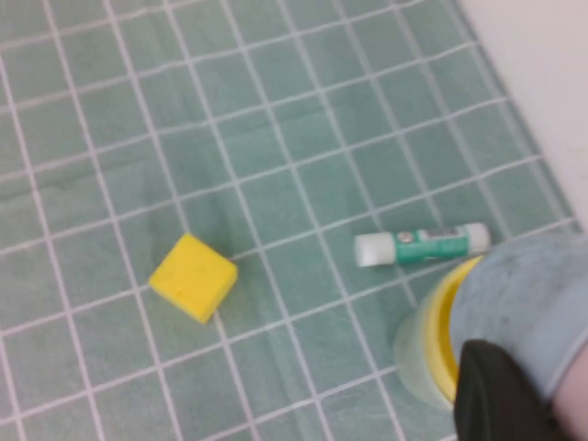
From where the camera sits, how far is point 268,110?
380 mm

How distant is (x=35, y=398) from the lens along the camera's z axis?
0.313m

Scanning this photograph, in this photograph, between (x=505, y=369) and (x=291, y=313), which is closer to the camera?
(x=505, y=369)

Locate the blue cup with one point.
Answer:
(525, 293)

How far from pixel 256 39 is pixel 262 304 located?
0.619ft

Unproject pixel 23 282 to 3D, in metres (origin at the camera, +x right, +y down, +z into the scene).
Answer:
(-0.156, 0.033, 0.330)

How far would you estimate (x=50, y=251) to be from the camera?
337 mm

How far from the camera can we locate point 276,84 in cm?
38.6

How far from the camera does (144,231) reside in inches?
13.62

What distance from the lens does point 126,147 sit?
36.2cm

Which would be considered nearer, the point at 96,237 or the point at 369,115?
the point at 96,237

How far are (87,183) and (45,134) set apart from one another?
44mm

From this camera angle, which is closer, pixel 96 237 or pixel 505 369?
pixel 505 369

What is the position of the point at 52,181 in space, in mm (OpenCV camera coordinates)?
(-147, -29, 350)

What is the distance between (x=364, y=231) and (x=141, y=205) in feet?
0.470

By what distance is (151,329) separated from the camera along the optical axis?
329 mm

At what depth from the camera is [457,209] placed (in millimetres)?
370

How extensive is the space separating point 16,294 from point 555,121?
13.75 inches
